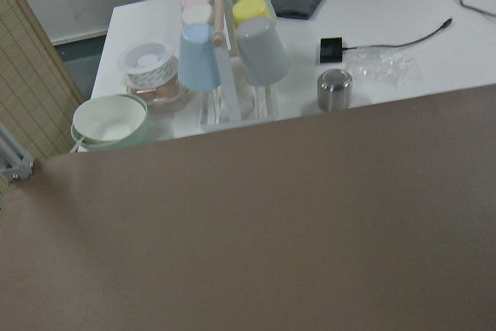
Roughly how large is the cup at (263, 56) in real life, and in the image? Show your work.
Physical size ≈ 9.4 cm
Endpoints: (253, 19), (271, 84)
Size in pixels = sqrt((271 - 253)^2 + (84 - 19)^2) = 67 px
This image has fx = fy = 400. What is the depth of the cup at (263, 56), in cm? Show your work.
Distance = focal length * physical size / size in pixels = 400 * 9.4 / 67 = 56.1 cm
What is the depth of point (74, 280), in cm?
43.7
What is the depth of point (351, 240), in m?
0.407
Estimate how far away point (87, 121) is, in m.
0.678
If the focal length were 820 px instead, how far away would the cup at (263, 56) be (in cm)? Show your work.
Distance = focal length * physical size / size in pixels = 820 * 9.4 / 67 = 115.0 cm
